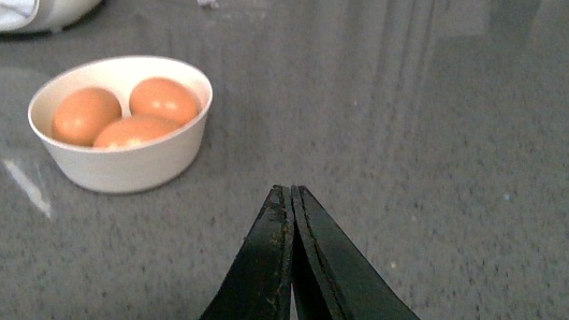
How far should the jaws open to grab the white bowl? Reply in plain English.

Maybe 0.104 metres.

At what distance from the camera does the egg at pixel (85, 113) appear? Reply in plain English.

About 0.276 metres from the camera.

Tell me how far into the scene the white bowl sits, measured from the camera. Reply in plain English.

Around 0.246 metres.

